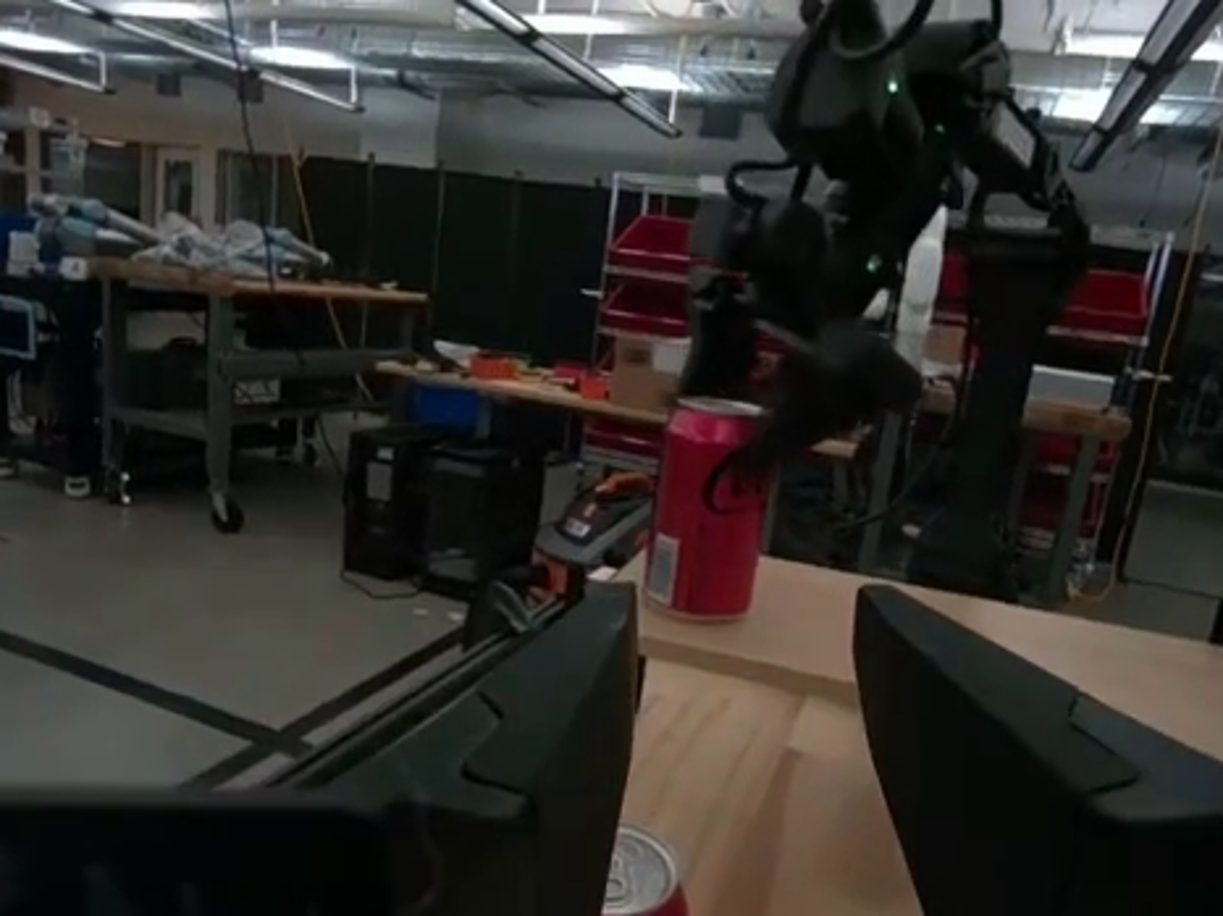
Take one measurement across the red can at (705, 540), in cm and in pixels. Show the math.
Real size ≈ 12.8 cm
Edges: (696, 618), (724, 399)
Size in pixels = √((724 - 696)² + (618 - 399)²) = 221 px
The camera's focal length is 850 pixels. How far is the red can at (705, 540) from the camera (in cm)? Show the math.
Depth = focal length × real size / size in pixels = 850 × 12.8 / 221 = 49.2 cm
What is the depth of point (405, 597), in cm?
301.3
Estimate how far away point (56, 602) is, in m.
2.589
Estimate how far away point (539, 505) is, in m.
3.305
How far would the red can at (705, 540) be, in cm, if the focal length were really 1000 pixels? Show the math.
Depth = focal length × real size / size in pixels = 1000 × 12.8 / 221 = 57.9 cm
